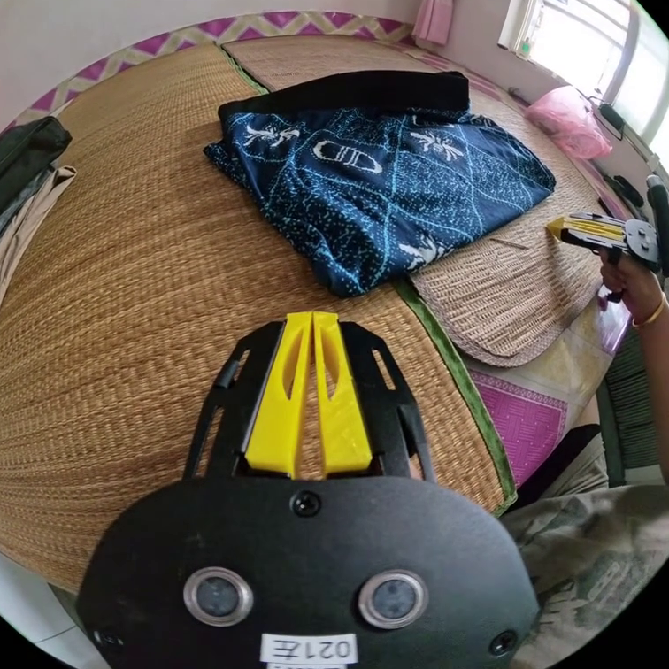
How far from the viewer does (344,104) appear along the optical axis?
0.340 metres

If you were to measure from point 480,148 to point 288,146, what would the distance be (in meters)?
0.381

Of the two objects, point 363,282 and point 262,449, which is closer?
point 262,449

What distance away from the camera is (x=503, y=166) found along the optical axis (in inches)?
13.79

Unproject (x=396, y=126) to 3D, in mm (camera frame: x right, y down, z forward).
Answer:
(120, -363, 342)

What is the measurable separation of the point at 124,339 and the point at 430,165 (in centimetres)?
44.6

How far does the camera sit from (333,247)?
0.226 m

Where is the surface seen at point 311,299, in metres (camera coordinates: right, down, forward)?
(-0.021, -0.032, 0.227)

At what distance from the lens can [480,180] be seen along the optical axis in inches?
12.84

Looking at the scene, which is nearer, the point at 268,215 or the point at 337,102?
the point at 268,215

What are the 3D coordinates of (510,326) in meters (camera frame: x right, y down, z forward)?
(0.207, -0.006, 0.254)

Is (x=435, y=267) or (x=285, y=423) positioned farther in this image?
(x=435, y=267)

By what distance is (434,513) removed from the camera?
0.047m

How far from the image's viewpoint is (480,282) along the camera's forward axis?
271 millimetres

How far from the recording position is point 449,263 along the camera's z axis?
0.273 meters

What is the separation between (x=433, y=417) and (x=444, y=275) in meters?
0.156

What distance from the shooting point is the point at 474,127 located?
0.391 metres

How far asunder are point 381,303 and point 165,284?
0.215 metres

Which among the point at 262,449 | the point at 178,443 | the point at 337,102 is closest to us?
the point at 262,449

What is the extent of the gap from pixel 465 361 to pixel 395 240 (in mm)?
143

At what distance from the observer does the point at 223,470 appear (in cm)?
5.8

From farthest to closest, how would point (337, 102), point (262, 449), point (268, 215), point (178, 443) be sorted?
point (337, 102) > point (268, 215) > point (178, 443) > point (262, 449)

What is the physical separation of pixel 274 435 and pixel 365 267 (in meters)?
0.185
